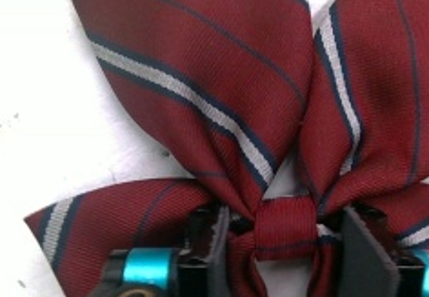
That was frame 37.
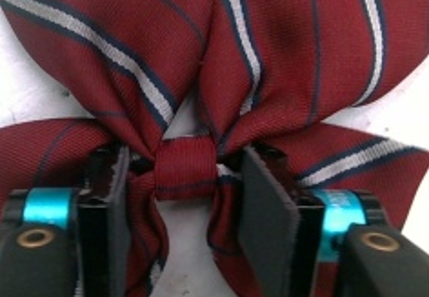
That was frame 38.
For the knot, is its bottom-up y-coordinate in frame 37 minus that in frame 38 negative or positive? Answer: Negative
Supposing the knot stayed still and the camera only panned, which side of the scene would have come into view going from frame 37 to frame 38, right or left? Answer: Right
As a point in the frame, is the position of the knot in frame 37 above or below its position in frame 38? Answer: Below
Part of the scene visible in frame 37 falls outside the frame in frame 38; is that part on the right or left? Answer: Left
